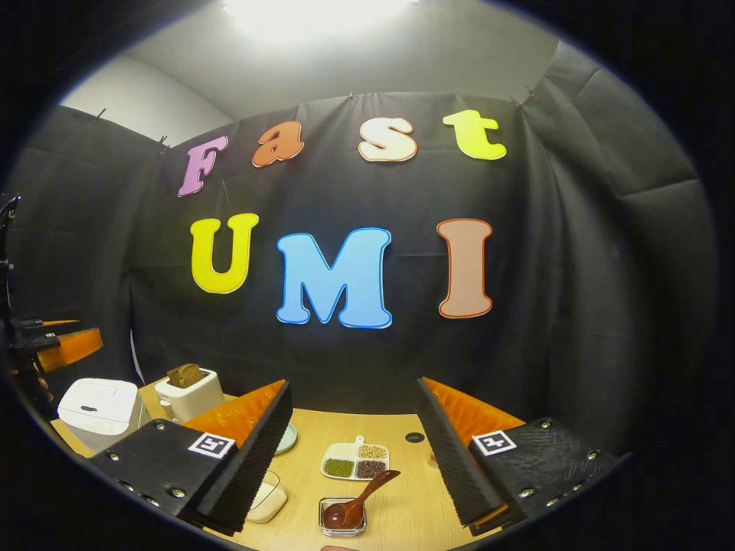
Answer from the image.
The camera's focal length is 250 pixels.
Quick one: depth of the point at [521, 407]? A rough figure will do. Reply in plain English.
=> Relative to the camera, the point at [521, 407] sits at a depth of 0.56 m.
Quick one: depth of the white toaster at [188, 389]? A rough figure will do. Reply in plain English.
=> Relative to the camera, the white toaster at [188, 389] sits at a depth of 0.46 m.
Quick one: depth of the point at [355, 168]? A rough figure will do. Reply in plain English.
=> Relative to the camera, the point at [355, 168] sits at a depth of 0.69 m.
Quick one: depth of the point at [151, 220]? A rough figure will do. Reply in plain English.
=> Relative to the camera, the point at [151, 220] sits at a depth of 0.76 m.
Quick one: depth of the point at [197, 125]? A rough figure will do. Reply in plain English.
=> Relative to the camera, the point at [197, 125] sits at a depth of 0.70 m.
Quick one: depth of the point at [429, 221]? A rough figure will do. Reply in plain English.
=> Relative to the camera, the point at [429, 221] sits at a depth of 0.64 m.
